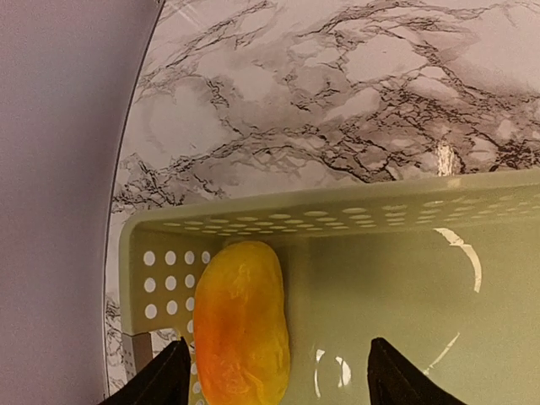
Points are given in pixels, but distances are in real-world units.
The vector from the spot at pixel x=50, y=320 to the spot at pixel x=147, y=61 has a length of 33.1 cm.
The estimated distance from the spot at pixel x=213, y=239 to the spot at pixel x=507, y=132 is 20.6 cm.
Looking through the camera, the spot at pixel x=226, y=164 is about 21.4 cm away.
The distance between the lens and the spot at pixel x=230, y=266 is 14.7 cm.
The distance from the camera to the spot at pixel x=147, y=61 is 28.6 cm.
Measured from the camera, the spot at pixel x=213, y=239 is 18.9 cm away.
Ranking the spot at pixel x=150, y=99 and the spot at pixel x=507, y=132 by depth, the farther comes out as the spot at pixel x=150, y=99.
